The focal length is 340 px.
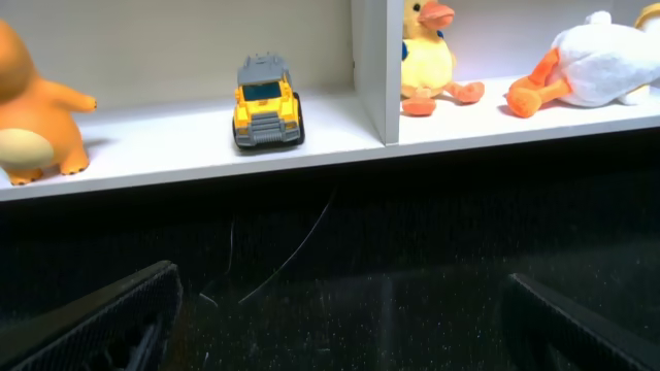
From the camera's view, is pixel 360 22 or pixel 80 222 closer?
pixel 360 22

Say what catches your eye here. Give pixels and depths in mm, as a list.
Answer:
- yellow toy truck [266,103]: 285 mm

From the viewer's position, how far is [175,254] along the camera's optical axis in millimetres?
339

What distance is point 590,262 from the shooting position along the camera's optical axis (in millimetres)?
283

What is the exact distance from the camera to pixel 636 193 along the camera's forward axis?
1.160ft

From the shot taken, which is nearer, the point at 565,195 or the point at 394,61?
the point at 394,61

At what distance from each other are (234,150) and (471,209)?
0.252 m

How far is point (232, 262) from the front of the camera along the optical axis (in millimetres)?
323

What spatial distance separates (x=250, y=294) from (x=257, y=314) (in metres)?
0.023

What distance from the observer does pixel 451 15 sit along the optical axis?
320 mm

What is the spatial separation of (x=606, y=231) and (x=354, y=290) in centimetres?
24.7

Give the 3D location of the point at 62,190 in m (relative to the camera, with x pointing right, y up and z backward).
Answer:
(-0.231, -0.003, -0.294)

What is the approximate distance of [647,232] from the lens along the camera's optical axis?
30.6 cm

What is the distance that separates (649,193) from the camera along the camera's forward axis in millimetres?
352

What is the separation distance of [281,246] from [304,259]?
0.031 m

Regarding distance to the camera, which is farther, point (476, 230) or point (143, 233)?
point (143, 233)

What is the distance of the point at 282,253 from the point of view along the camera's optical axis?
0.328 meters

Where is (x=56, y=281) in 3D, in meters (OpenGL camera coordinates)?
(-0.260, -0.093, -0.322)
